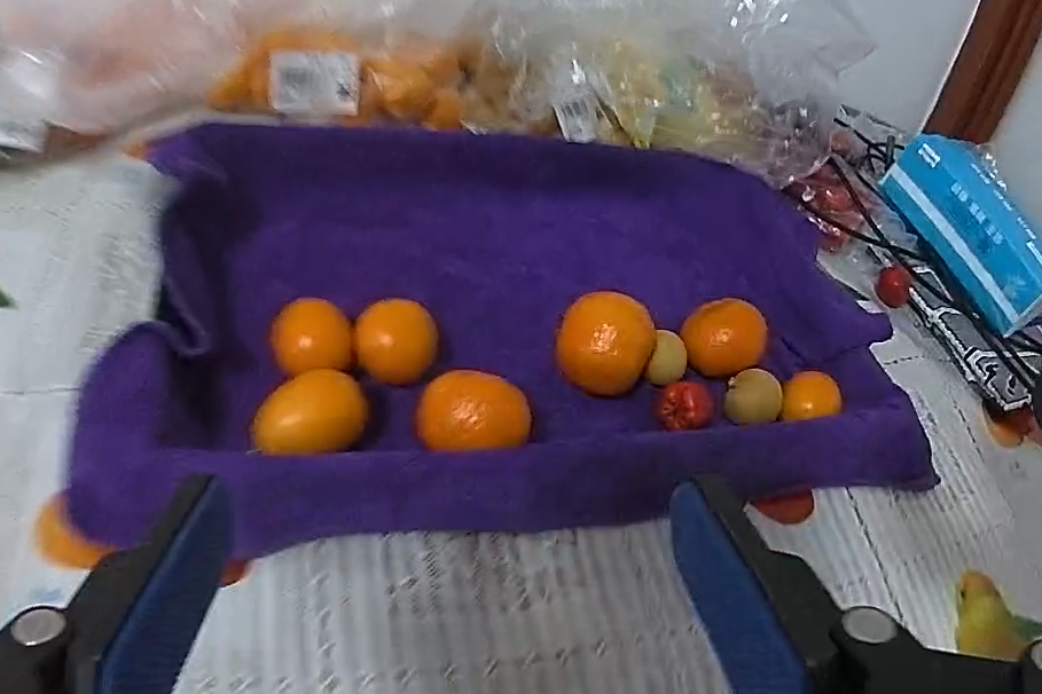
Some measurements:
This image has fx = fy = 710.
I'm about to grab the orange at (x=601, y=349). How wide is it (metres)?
Approximately 0.041 m.

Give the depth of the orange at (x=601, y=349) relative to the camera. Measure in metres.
Depth: 0.286 m.

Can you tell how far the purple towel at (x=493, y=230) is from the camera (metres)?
The depth is 0.378 m.

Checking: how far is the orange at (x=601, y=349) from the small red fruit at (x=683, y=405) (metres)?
Approximately 0.044 m.

